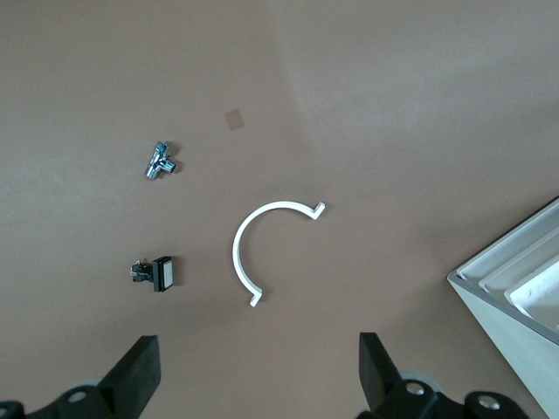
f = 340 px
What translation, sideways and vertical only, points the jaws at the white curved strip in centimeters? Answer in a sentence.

The offset is 5.5 centimetres to the right and 3.0 centimetres up.

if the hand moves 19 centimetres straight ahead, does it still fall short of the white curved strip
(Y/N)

Y

